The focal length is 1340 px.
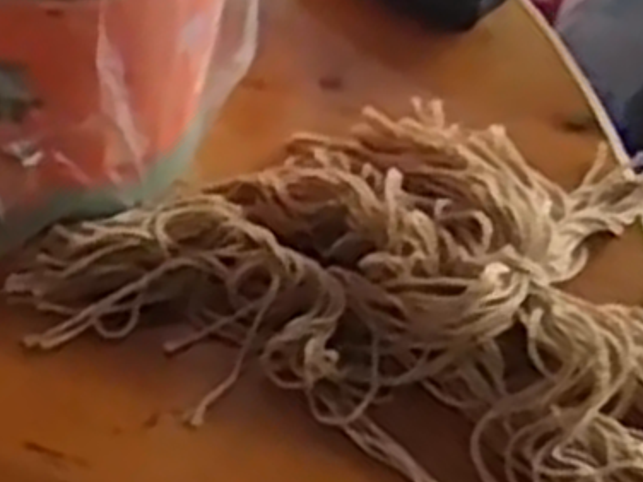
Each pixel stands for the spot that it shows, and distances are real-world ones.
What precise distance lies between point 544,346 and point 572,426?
34mm

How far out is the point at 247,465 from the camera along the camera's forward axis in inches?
19.39

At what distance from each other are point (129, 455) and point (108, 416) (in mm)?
20

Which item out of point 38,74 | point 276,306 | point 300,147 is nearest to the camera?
point 38,74

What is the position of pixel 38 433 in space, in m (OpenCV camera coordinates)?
(-0.105, 0.071, 0.491)

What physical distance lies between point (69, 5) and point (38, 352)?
0.138 m

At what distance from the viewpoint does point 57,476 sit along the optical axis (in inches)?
18.87

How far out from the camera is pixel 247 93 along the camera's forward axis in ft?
2.157

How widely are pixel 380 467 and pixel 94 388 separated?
11.3cm

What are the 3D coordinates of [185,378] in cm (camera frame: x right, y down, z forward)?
(-5.3, 5.3, 51.8)

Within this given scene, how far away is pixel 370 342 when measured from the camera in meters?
0.529

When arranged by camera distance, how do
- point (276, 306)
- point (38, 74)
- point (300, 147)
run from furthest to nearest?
point (300, 147) → point (276, 306) → point (38, 74)

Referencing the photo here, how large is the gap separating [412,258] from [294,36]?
0.229 meters

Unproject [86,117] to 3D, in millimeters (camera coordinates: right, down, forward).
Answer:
(-89, -47, 509)

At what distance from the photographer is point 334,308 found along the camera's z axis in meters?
0.527

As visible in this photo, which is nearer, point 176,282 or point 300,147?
point 176,282

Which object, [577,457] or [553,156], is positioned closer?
[577,457]

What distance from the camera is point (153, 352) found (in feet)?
1.727

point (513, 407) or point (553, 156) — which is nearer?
point (513, 407)

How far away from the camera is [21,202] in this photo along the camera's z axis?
53.1 cm

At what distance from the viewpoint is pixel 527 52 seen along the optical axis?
2.281ft

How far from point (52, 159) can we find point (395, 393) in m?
0.161

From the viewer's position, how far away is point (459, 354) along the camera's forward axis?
0.520 metres
